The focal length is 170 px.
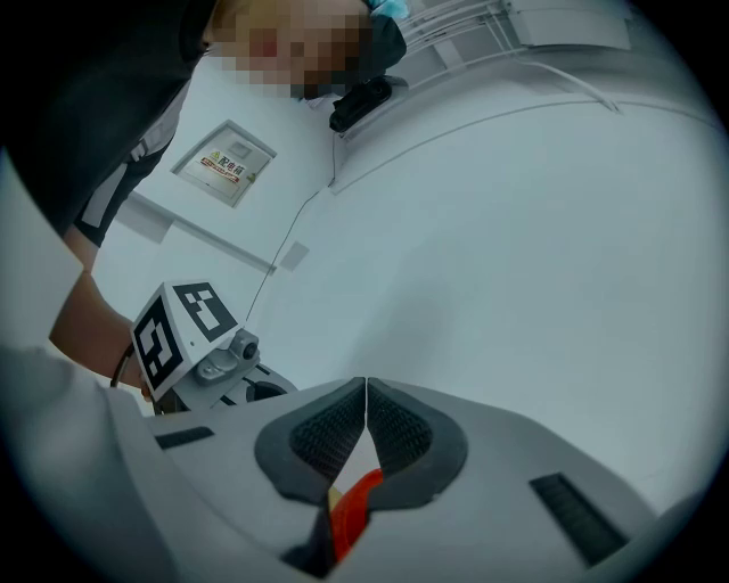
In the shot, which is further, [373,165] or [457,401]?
[373,165]

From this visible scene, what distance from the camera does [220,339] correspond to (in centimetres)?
11.8

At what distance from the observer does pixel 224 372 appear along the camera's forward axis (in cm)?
11.2

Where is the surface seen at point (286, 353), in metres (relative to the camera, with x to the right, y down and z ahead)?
(-0.366, 0.283, 0.707)

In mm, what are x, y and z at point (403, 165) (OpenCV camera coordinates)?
(170, -594, 702)

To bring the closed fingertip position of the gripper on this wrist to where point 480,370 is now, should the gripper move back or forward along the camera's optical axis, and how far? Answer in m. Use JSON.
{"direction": "forward", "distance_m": 0.166}

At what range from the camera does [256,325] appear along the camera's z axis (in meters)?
0.874

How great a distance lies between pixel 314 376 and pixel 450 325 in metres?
0.463

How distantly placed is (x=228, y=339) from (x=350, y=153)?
69.44 inches

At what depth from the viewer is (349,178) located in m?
1.047

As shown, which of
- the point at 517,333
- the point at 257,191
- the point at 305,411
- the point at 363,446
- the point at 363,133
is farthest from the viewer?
the point at 363,133

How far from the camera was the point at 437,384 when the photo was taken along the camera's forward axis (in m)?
0.312

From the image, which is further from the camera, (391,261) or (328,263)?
(328,263)

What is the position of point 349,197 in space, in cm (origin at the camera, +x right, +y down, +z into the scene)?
(-10.9, -54.1, 92.2)

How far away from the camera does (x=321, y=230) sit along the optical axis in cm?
97.6

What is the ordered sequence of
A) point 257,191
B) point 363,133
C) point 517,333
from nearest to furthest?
1. point 517,333
2. point 257,191
3. point 363,133

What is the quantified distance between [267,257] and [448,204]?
3.085 ft

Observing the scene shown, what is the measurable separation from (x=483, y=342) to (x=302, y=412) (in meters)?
0.342

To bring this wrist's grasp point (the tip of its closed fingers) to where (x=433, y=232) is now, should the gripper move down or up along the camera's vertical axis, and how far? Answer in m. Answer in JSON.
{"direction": "up", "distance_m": 0.219}

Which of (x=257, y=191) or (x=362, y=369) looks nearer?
(x=362, y=369)

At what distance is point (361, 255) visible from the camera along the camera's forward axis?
24.80 inches

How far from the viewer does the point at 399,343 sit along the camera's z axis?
40.3 cm

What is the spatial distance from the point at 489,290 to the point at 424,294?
149mm

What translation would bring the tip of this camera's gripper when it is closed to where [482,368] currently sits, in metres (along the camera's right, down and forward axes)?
(0.222, 0.093, 0.165)

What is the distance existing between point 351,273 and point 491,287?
45.0 centimetres

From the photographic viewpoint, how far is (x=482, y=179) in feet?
1.338

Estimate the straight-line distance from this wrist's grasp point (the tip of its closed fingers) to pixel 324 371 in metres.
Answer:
0.485
